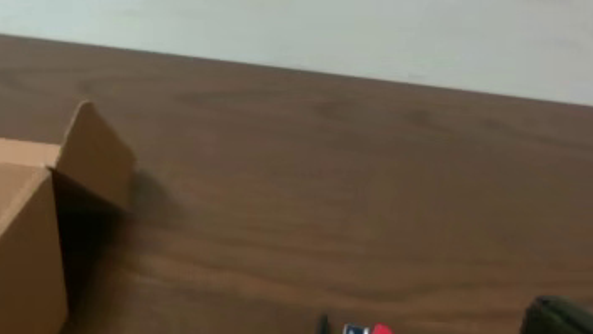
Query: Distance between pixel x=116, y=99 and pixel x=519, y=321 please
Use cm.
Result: ~38.4 centimetres
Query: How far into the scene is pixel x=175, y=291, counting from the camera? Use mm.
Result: Looks like 325 millimetres.
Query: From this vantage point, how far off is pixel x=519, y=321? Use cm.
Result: Somewhere near 34.4 centimetres.
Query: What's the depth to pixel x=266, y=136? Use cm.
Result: About 48.8 centimetres from the camera.
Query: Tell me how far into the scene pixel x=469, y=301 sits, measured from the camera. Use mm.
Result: 352 millimetres from the camera.
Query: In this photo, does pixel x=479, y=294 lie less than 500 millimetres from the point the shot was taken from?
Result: Yes.
